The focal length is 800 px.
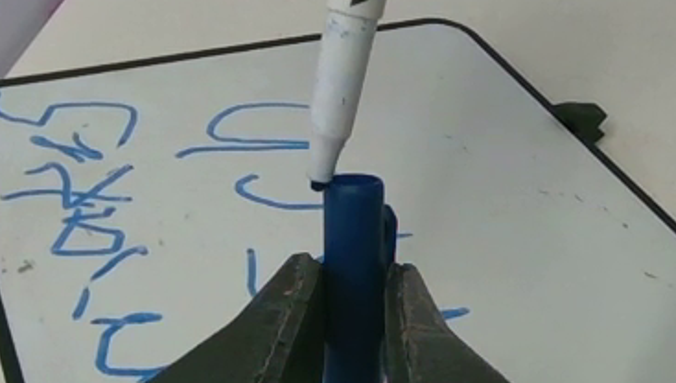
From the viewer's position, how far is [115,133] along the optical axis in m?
0.375

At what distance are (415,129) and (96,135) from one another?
155 millimetres

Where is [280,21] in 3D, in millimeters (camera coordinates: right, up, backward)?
(-42, 129, -604)

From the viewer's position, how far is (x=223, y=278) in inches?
12.56

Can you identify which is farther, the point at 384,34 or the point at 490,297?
the point at 384,34

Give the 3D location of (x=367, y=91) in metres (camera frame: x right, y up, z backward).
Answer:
(0.016, 0.054, -0.429)

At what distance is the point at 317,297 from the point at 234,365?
0.036 metres

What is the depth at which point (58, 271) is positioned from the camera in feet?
1.019

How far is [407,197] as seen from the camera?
369mm

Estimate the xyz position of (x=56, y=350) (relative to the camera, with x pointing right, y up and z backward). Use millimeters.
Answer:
(-98, -56, -285)

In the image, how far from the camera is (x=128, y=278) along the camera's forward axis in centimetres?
31.3

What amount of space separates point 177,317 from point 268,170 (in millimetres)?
93

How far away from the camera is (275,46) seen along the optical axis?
0.447 metres

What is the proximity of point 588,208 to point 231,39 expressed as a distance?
0.332 meters

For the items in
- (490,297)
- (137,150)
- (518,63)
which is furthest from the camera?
(518,63)

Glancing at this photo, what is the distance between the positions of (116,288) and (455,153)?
17.8 centimetres

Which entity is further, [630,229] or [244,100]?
[244,100]

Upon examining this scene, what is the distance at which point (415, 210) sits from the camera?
1.194 feet

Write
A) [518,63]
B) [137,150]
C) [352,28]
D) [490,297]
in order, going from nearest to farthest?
1. [352,28]
2. [490,297]
3. [137,150]
4. [518,63]

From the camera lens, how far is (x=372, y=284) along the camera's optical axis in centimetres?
14.4

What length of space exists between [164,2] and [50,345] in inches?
17.17

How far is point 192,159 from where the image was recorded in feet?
1.212
